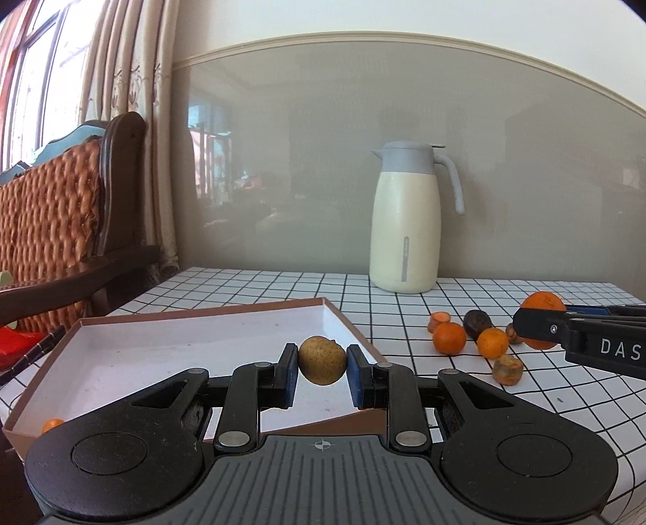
If the gripper always grabs whichever remaining object is closest to the camera, would it grab the yellowish-brown round fruit @ (321,358) earlier than the small yellow-brown fruit @ (508,367)?
Answer: Yes.
Suppose someone stood far beyond both objects, looking straight back toward the camera. Which would be nearer to them, the cream thermos jug or the yellowish-brown round fruit @ (321,358)?
Answer: The cream thermos jug.
If the yellowish-brown round fruit @ (321,358) stays put and the dark round fruit @ (476,321) is nudged sideways toward it, is the dark round fruit @ (476,321) nudged right or left?
Answer: Left.
